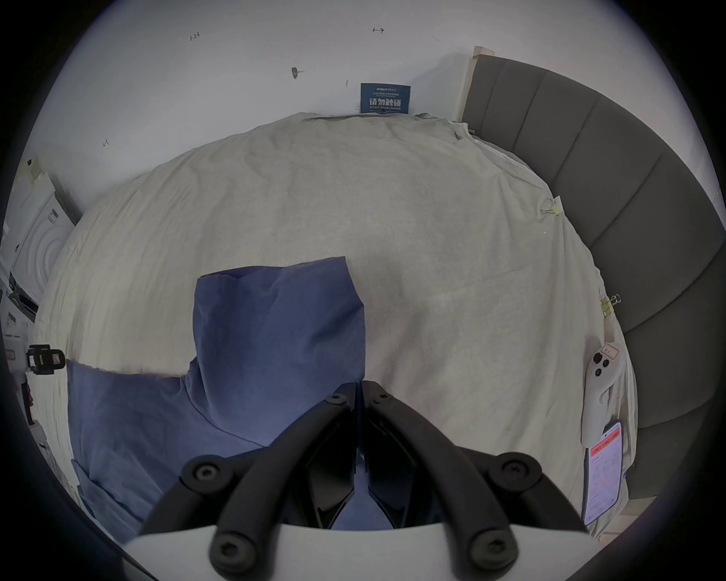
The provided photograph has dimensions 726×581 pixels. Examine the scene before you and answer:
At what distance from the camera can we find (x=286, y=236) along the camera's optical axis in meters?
0.25

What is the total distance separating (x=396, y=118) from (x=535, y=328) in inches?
26.80

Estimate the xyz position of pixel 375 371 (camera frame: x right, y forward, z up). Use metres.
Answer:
(0.011, 0.177, -0.069)

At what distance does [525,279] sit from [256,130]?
2.575 ft

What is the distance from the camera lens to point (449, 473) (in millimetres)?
41

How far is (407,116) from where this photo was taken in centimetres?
55.9

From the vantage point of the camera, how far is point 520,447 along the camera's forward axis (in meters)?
0.13

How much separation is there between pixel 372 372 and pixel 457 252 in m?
0.16

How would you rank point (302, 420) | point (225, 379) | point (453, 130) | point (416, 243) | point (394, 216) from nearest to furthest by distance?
1. point (302, 420)
2. point (225, 379)
3. point (416, 243)
4. point (394, 216)
5. point (453, 130)

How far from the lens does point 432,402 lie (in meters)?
0.16

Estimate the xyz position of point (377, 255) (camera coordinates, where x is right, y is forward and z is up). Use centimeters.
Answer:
(1.5, 23.3, 3.9)

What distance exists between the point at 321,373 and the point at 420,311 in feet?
0.36

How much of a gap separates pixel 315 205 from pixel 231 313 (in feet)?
0.60

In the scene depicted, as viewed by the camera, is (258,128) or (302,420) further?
(258,128)

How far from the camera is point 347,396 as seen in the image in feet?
0.30

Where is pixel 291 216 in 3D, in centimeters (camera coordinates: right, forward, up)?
(-9.5, 26.4, 9.8)

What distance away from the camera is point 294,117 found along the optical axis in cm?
55.0

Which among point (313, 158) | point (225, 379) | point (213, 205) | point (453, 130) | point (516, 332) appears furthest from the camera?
point (453, 130)

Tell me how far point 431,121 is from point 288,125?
44.2 cm

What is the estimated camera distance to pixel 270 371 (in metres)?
0.15

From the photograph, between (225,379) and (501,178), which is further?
(501,178)

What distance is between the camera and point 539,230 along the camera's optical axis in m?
0.26

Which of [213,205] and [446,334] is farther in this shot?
[213,205]
